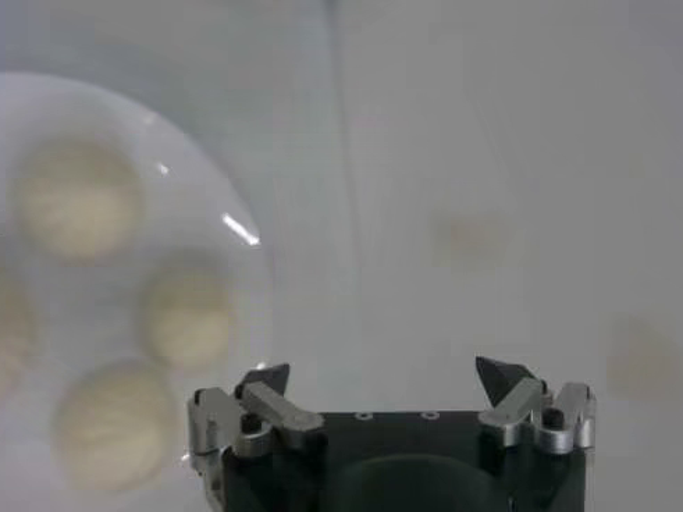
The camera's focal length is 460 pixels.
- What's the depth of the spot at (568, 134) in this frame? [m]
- It's about 0.498 m away.
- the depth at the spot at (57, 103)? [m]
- Roughly 0.339 m from the viewpoint.
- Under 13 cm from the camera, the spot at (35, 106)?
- No.
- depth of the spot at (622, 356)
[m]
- Approximately 0.470 m.
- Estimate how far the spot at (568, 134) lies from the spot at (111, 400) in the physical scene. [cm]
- About 50.7 cm.
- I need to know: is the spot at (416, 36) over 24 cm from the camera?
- Yes.
